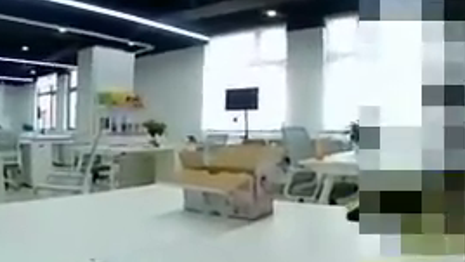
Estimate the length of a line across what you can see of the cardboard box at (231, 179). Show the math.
True size ≈ 26.1 cm
Edge pixels: (182, 173), (271, 184)
Size in the image = sqrt((271 - 182)^2 + (184 - 173)^2) = 90 px
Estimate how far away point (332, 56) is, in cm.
590.3
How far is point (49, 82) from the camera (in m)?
6.736
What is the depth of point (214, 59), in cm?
714.6
